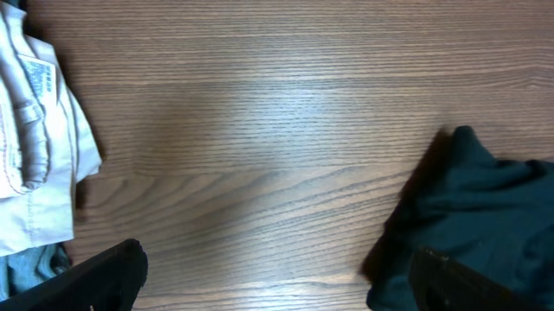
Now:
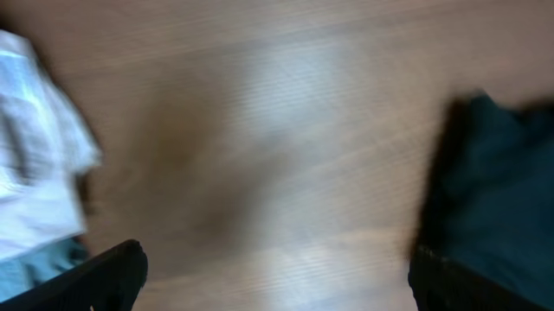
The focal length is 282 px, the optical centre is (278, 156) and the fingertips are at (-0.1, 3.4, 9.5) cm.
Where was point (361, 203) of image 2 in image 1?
[345, 244]
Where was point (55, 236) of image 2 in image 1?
[45, 241]
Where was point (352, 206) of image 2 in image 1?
[337, 247]
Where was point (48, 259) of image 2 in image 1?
[30, 264]
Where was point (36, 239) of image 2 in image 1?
[26, 243]
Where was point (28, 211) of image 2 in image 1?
[23, 213]
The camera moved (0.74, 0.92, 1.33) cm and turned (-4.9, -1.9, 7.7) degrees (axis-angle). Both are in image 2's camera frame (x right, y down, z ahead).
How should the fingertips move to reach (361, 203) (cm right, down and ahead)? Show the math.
In image 1: (345, 244)
Lens distortion: small
With the camera's turn undone = (345, 244) rotated by (4.9, 1.9, -7.7) degrees = (363, 209)
Disparity in y = 209 - 203 = 6 px, too small to triangulate
Depth ~ 29.9 cm
Right of the camera ~ 8.9 cm
Down from the camera ~ 5.1 cm
From the fingertips = (right, down, depth) - fingertips = (8.9, 5.1, 29.9) - (-0.1, 3.4, 9.5) = (9.0, 1.7, 20.4) cm
Between the fingers? no
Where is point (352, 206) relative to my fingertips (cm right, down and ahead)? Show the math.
In image 1: (337, 247)
Lens distortion: small
With the camera's turn undone = (337, 247) rotated by (4.9, 1.9, -7.7) degrees = (355, 213)
Disparity in y = 213 - 206 = 7 px, too small to triangulate
Depth ~ 29.8 cm
Right of the camera = (x - centre x) * depth / focal length = (352 - 278) * 29.8 / 282 = 7.8 cm
Down from the camera = (y - centre y) * depth / focal length = (206 - 156) * 29.8 / 282 = 5.3 cm
From the fingertips = (right, down, depth) - fingertips = (7.8, 5.3, 29.8) - (-0.1, 3.4, 9.5) = (7.9, 1.9, 20.3) cm
Between the fingers? no
